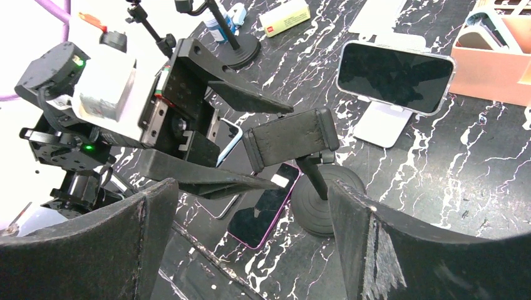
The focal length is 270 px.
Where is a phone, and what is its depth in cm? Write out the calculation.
Position in the image: (402, 78)
Edges: (339, 68), (448, 88)
Span in pixels = √((448 - 339)² + (88 - 68)²) = 111 px
Physical span ≈ 14.8 cm
Depth = focal length · physical span / span in pixels = 270 · 14.8 / 111 = 36.0 cm
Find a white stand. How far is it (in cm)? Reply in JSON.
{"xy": [379, 128], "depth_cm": 42.9}
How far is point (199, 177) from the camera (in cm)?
23.1
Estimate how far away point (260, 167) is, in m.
0.228
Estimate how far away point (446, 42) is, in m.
0.468
